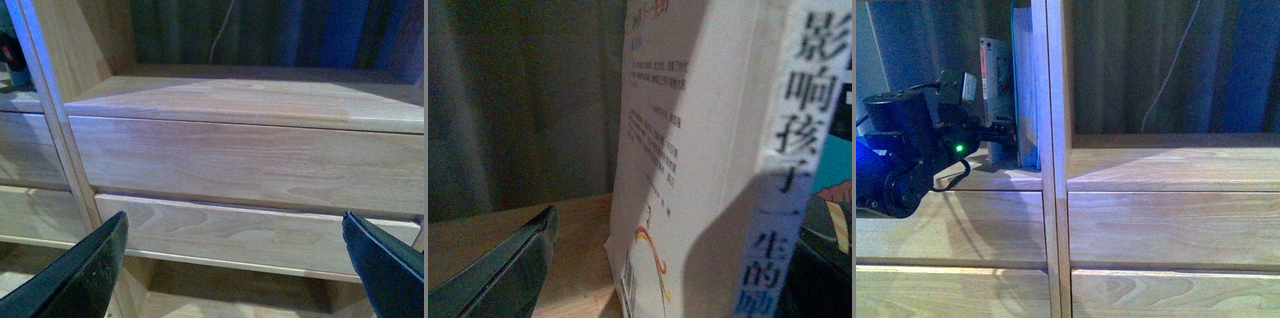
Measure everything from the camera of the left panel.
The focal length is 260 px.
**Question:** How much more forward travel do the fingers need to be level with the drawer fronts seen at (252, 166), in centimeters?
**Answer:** 25.6 cm

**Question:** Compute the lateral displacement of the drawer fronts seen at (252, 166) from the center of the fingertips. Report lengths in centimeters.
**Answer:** 5.0 cm to the right

